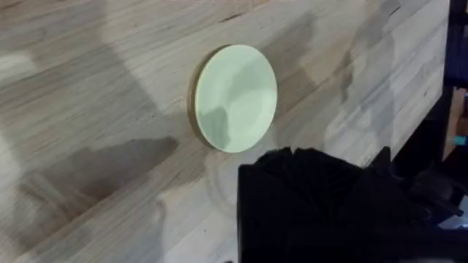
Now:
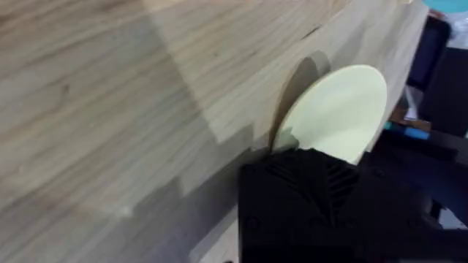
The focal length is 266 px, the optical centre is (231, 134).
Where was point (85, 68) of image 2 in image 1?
[52, 24]
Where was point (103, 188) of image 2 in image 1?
[67, 87]
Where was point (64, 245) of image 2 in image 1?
[47, 111]
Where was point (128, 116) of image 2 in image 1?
[78, 51]
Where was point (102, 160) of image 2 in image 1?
[65, 71]
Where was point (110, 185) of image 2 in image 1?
[71, 87]
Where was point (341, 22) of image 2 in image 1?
[270, 11]
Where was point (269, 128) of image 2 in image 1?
[198, 81]
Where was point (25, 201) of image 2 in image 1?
[27, 80]
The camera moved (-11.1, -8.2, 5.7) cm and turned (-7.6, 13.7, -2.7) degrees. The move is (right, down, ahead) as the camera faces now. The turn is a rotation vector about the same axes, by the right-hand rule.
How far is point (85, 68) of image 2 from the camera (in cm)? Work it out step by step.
Match in image 1: (52, 24)
Lens distortion: small
Corrected for the turn = (52, 24) rotated by (7.6, -13.7, 2.7) degrees = (-74, -67)
Disparity in x = -74 - 85 = -159 px
Pixels from centre = -74 - 231 = -305 px
Depth = (focal length × move right - pixels from centre × move ahead) / disparity = (266 × (-11.1) - (-305) × 5.7) / (-159) = (-2952.6 - (-1738.5)) / (-159) = -1214.1 / (-159) = 7.6 cm
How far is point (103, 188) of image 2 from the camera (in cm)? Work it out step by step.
Match in image 1: (67, 87)
Lens distortion: small
Corrected for the turn = (67, 87) rotated by (7.6, -13.7, 2.7) degrees = (-44, 23)
Disparity in y = 23 - 188 = -165 px
Pixels from centre = 23 - 134 = -111 px
Depth = (focal length × move down - pixels from centre × move ahead) / disparity = (266 × (-8.2) - (-111) × 5.7) / (-165) = (-2181.2 - (-632.7)) / (-165) = -1548.5 / (-165) = 9.4 cm
